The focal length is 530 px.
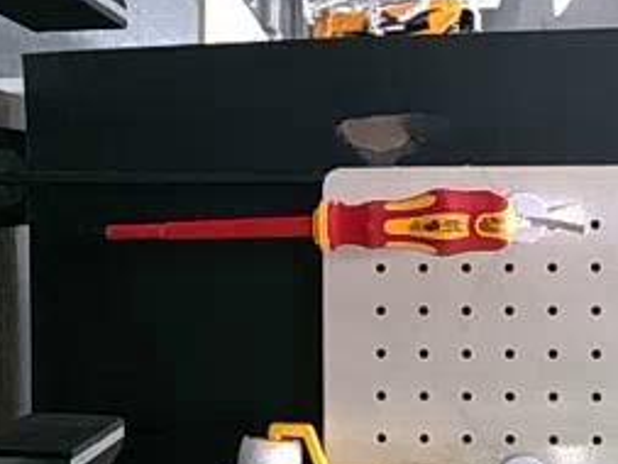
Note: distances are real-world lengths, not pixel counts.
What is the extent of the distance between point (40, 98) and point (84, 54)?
0.050 m

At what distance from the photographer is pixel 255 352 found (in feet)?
1.344

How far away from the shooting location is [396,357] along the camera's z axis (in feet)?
1.160

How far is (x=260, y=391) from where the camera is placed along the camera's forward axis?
0.408m

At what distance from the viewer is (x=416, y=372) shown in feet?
1.152

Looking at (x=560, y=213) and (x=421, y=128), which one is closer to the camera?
(x=560, y=213)

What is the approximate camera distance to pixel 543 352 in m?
0.335

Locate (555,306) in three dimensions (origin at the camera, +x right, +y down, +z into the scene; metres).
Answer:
(0.165, 0.050, 0.335)

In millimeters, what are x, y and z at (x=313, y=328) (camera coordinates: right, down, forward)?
(5, 72, 399)

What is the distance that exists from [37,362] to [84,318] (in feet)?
0.173

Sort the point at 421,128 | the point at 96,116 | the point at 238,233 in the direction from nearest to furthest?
the point at 238,233, the point at 421,128, the point at 96,116

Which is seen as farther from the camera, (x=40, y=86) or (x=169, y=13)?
(x=169, y=13)

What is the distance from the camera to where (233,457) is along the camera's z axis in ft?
1.351

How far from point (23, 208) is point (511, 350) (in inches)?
15.99

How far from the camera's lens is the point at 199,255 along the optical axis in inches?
16.52

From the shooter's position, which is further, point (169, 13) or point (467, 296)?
point (169, 13)

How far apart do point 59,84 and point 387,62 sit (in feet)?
0.854

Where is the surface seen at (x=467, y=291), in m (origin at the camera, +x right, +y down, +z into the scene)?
(0.107, 0.040, 0.346)

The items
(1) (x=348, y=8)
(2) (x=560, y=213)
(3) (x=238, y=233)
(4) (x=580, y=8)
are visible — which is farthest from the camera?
(1) (x=348, y=8)

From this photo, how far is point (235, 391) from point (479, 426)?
182 millimetres

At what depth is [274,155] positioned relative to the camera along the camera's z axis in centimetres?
41.1

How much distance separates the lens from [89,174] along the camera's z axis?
421 millimetres

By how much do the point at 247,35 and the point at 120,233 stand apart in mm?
902
